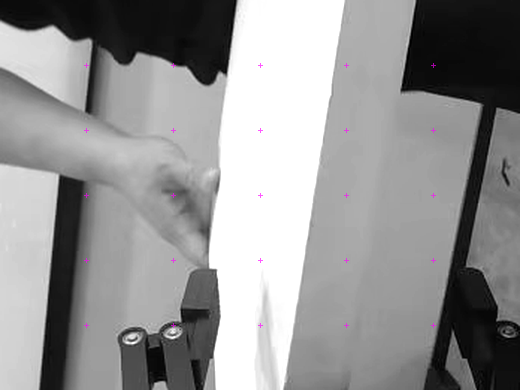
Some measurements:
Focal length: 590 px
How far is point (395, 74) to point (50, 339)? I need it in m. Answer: roughly 1.48 metres
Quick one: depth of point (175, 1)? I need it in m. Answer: About 0.59 metres from the camera.
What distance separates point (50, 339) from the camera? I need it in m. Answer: Estimated at 1.46 metres.
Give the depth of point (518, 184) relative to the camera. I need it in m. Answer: It's 1.37 metres away.
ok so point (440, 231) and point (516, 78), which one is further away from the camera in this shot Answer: Point (440, 231), by depth.
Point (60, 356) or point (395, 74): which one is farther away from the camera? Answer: My answer is point (60, 356).
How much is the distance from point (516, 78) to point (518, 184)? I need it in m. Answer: 0.77 metres
